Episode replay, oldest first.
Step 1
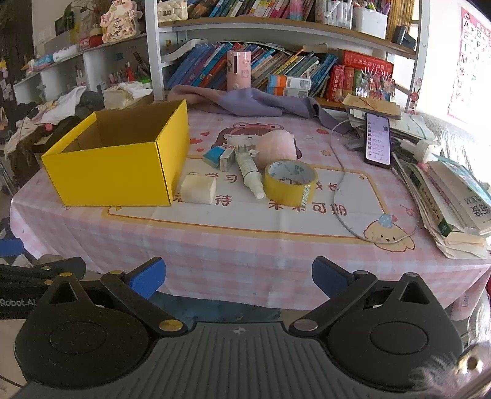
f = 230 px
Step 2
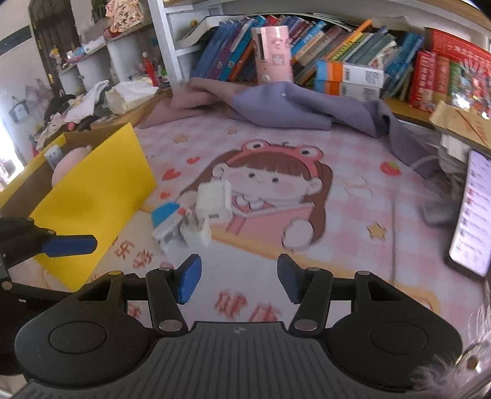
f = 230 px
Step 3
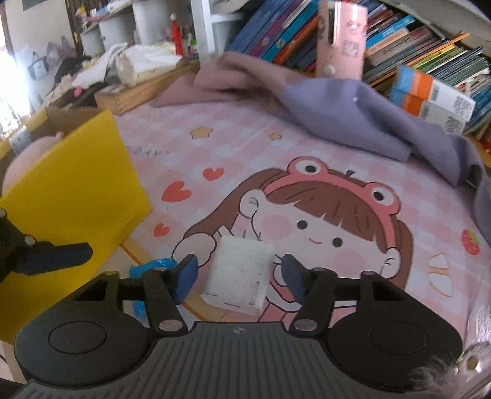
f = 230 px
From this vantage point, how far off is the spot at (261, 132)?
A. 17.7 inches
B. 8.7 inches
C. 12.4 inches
C.
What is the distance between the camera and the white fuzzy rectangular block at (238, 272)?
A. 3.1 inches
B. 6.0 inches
B.
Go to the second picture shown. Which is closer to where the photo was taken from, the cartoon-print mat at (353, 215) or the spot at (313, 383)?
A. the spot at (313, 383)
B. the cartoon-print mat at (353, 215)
A.
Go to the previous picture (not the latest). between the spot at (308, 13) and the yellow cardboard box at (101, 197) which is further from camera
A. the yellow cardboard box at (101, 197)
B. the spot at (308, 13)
B.
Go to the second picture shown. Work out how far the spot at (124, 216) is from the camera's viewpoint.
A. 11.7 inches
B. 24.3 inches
A.
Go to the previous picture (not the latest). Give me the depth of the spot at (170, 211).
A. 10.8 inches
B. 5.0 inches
A.
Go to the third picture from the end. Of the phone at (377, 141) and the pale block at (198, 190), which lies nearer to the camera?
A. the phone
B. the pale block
B.
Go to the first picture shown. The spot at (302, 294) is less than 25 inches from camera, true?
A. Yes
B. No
A.
